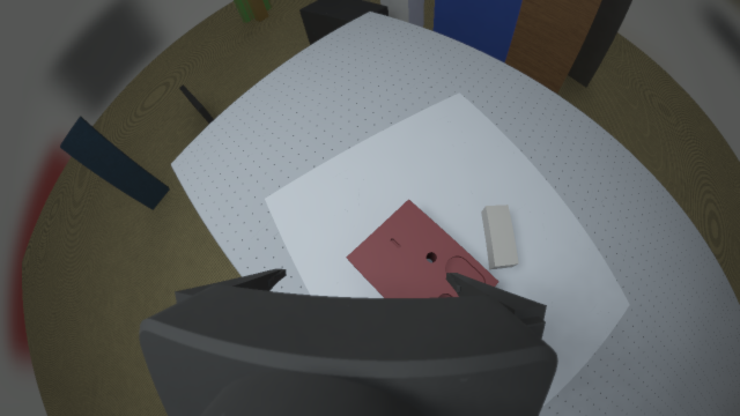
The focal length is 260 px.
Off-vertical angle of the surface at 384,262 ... 90°
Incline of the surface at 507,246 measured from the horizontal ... 0°
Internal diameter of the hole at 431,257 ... 1 centimetre
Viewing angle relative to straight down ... 24°
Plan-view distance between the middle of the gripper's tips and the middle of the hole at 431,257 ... 7 centimetres
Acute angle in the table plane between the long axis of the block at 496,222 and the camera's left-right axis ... 89°
